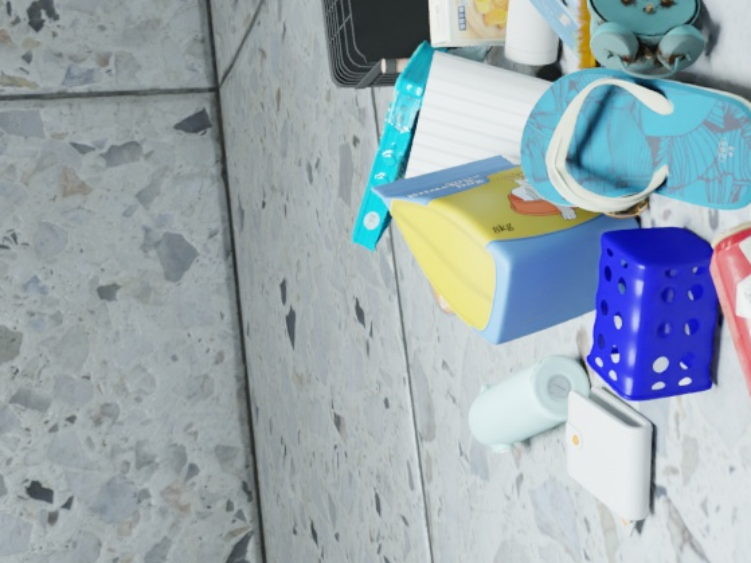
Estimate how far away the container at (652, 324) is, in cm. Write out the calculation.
Edge pixels: (652, 227), (652, 400)
Physical size across the line of sight ≈ 13.8 cm
Apparent size = 400 − 227 = 173 px
Focal length ≈ 1230 px
Depth = focal length × physical size ÷ apparent size = 1230 × 13.8 ÷ 173 = 98.1 cm
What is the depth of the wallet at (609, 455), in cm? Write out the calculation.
Edge pixels: (616, 395), (616, 519)
Physical size across the line of sight ≈ 11.4 cm
Apparent size = 519 − 395 = 124 px
Depth = focal length × physical size ÷ apparent size = 1230 × 11.4 ÷ 124 = 113.1 cm
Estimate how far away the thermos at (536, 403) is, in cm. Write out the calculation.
Edge pixels: (471, 432), (587, 374)
Physical size across the line of sight ≈ 13.5 cm
Apparent size = √((587 − 471)² + (432 − 374)²) = 130 px
Depth = focal length × physical size ÷ apparent size = 1230 × 13.5 ÷ 130 = 127.7 cm
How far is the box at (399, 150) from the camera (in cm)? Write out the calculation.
Edge pixels: (464, 49), (354, 243)
Physical size across the line of sight ≈ 24.4 cm
Apparent size = √((464 − 354)² + (243 − 49)²) = 223 px
Depth = focal length × physical size ÷ apparent size = 1230 × 24.4 ÷ 223 = 134.6 cm
